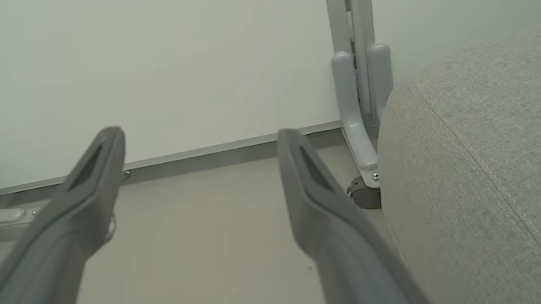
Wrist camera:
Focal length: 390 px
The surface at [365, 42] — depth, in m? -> 0.836 m.
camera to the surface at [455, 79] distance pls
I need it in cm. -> 45.9 cm.
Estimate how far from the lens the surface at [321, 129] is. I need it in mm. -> 963 mm.
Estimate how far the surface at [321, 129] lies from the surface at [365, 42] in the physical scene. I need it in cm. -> 22.5 cm.
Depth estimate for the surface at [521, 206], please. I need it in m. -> 0.322 m.
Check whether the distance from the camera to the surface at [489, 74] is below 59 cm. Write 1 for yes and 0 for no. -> 1
